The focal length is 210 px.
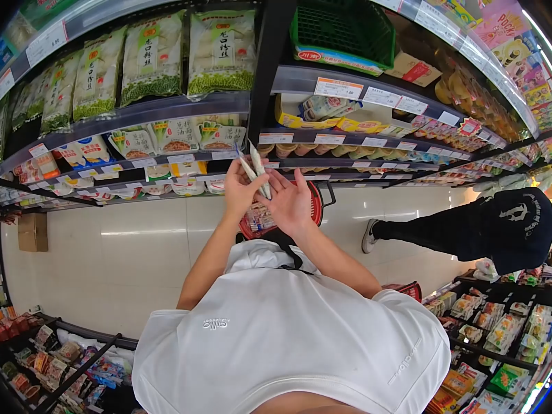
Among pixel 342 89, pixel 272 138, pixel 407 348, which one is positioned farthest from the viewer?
pixel 272 138

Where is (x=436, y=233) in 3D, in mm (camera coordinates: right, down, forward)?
(965, 162, 999)

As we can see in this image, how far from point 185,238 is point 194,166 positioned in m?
0.662

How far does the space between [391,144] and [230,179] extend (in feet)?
1.852

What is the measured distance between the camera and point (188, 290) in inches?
15.69

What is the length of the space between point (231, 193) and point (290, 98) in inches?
12.33

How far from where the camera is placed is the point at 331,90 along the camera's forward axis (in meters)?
0.342

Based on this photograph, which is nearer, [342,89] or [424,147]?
[342,89]

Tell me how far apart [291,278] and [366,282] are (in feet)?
0.565

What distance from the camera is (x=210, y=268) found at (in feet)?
1.376

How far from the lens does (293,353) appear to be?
18.1cm

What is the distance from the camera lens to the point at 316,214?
1181mm

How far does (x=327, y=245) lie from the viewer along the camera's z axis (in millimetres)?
422

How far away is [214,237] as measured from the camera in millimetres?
435

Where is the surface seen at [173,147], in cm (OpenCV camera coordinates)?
(-31.1, -18.1, 57.5)

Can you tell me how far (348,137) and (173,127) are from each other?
1.697 feet

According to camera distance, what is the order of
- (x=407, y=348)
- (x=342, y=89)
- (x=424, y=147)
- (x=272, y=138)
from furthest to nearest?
1. (x=424, y=147)
2. (x=272, y=138)
3. (x=342, y=89)
4. (x=407, y=348)

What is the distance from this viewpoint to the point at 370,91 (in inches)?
13.60

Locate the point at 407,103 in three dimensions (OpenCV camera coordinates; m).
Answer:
(0.293, -0.231, 0.366)

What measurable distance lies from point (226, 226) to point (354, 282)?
29.7 centimetres

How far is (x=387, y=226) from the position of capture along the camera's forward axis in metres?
1.323

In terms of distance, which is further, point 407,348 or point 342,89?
point 342,89
